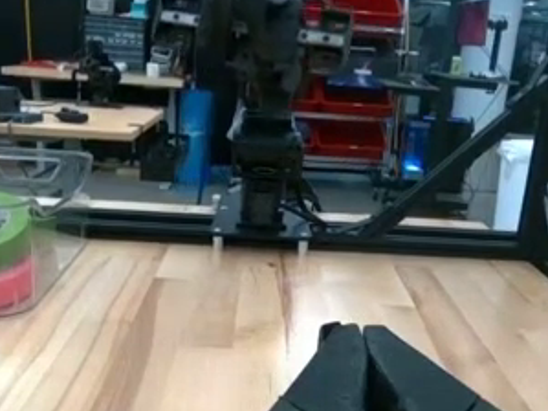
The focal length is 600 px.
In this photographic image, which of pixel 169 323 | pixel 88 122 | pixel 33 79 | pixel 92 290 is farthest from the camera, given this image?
pixel 33 79

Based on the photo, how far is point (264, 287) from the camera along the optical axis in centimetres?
64.0

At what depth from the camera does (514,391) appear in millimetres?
455

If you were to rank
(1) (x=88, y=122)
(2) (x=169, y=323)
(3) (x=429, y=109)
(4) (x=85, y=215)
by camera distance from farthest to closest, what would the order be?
(3) (x=429, y=109) → (1) (x=88, y=122) → (4) (x=85, y=215) → (2) (x=169, y=323)

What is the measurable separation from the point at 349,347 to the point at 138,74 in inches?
197.42

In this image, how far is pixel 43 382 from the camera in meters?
0.439

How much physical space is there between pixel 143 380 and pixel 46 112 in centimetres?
202.8

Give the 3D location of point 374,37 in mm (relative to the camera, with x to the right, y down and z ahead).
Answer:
(809, -1325, 4793)

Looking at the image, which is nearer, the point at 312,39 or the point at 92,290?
the point at 312,39

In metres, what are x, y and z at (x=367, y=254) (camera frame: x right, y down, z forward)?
(0.122, 0.064, 0.762)

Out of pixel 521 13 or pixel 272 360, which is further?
pixel 521 13

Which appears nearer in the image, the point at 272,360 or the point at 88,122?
the point at 272,360

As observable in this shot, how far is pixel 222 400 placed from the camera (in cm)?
42.5

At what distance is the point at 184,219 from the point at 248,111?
0.188m

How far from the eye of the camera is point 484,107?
4.302 m

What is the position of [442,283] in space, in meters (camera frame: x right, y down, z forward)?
(0.197, 0.091, 0.676)

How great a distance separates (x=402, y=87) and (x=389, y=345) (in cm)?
436.8

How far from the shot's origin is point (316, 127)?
4.762 meters

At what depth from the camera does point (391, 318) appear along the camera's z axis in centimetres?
57.9

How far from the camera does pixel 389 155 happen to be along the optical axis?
4.742 metres

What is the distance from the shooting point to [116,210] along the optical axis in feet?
2.751

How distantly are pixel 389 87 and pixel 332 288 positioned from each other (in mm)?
3889

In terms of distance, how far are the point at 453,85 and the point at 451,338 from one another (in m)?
3.914
